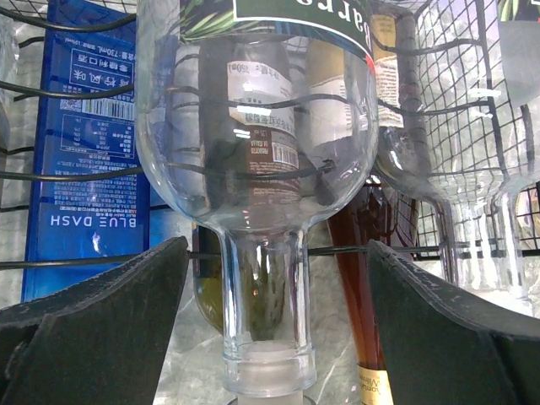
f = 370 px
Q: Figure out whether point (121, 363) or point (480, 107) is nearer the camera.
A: point (121, 363)
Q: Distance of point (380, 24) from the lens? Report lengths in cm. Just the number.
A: 14.5
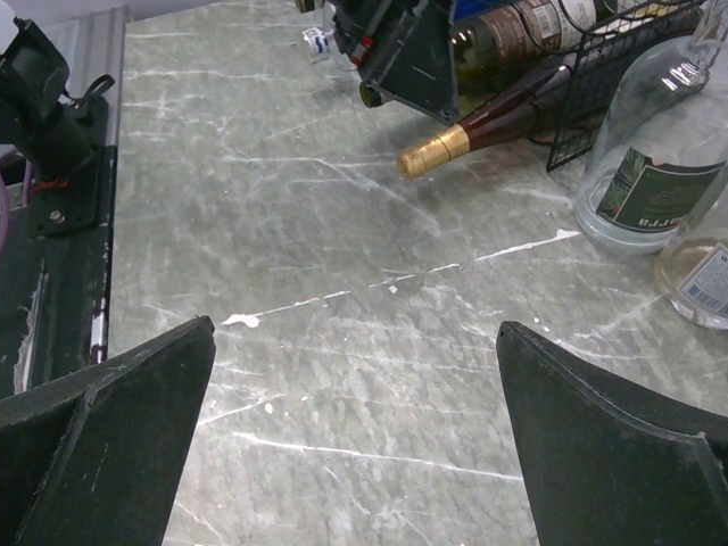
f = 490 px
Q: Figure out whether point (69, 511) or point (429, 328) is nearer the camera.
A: point (69, 511)
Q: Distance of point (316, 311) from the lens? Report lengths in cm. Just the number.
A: 42.9
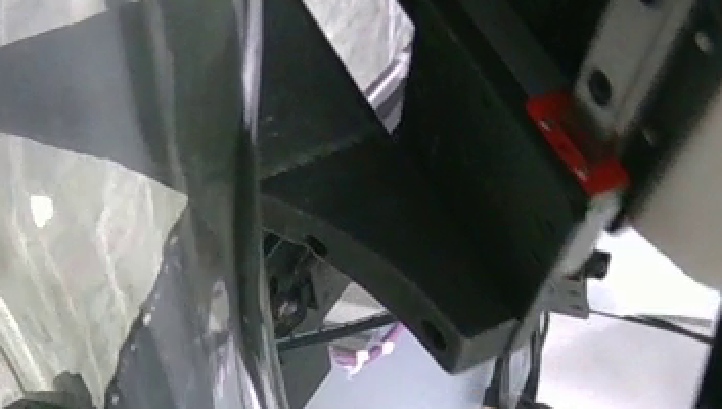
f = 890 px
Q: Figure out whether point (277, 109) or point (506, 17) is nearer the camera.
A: point (506, 17)
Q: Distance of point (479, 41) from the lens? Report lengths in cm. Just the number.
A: 15.0
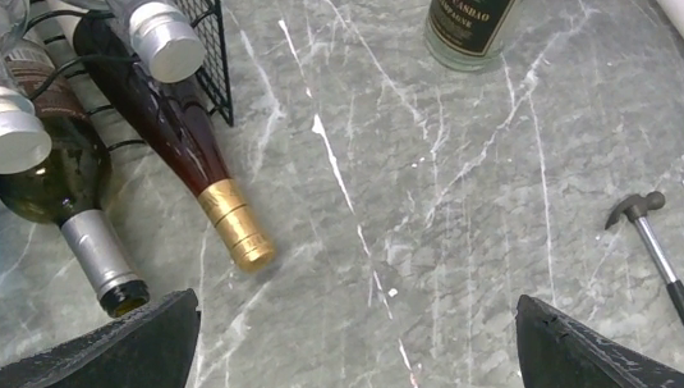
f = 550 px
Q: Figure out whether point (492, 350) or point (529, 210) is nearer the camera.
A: point (492, 350)
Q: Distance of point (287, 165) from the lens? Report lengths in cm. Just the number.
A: 47.6
